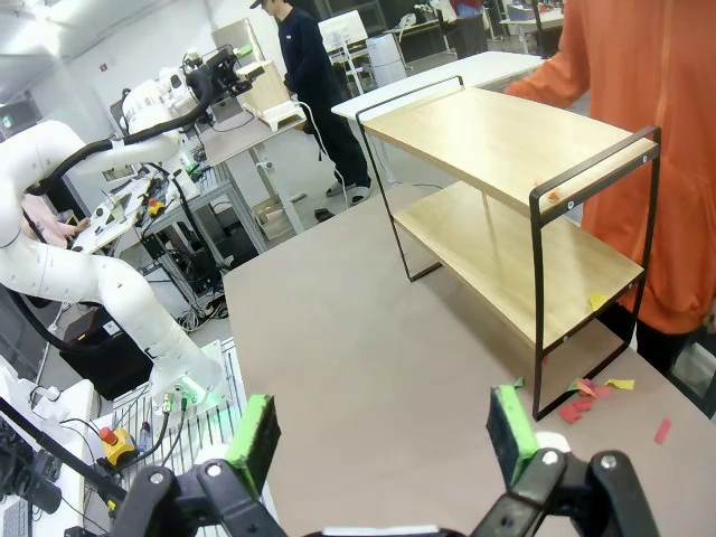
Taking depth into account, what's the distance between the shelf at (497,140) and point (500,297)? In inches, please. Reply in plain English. Straight-line distance, the shelf at (497,140) to point (500,297): 7.7 in.
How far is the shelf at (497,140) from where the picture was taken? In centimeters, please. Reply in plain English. Seen from the camera, the shelf at (497,140) lies at a depth of 42.5 cm.
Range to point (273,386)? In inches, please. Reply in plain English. The camera is separated from point (273,386) by 28.4 in.
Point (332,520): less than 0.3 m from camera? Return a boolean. False
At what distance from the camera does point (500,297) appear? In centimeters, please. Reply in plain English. The range from the camera to point (500,297) is 49.2 cm.
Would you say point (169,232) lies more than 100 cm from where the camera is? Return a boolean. True
